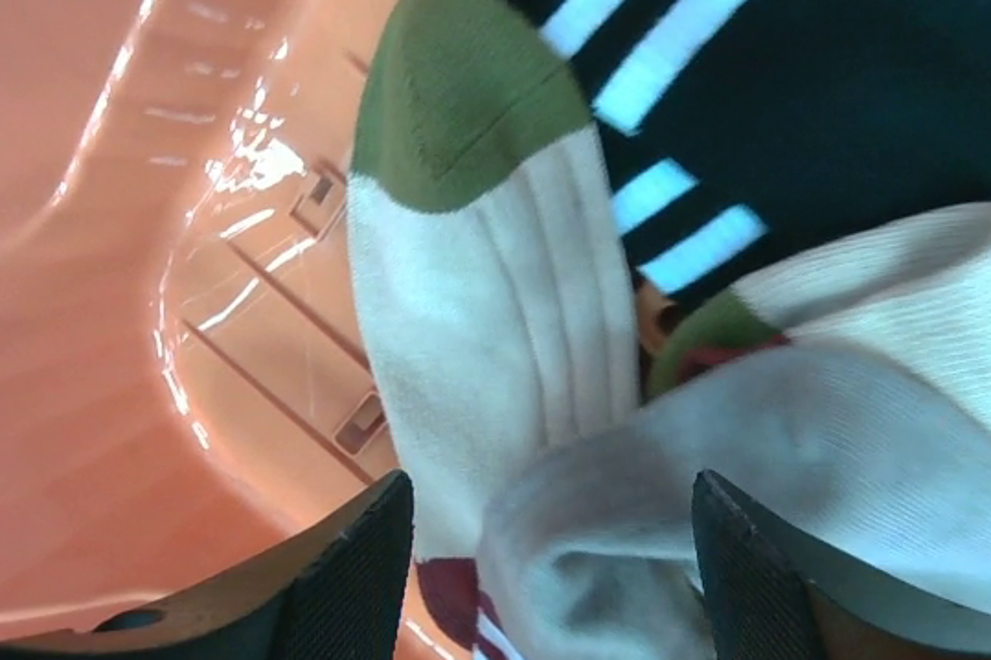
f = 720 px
If we cropped this photo down to only its right half, would the black sock seen at [861, 63] still be in it?
=> yes
Would the black sock seen at [861, 63] be on the right or left hand side of a person looking over the camera's shoulder?
=> right
Suppose the wrist-camera picture is spun 180 degrees. Of the beige sock seen at [806, 431] or the black sock seen at [861, 63], which ends up closer to the image's top?
=> the beige sock
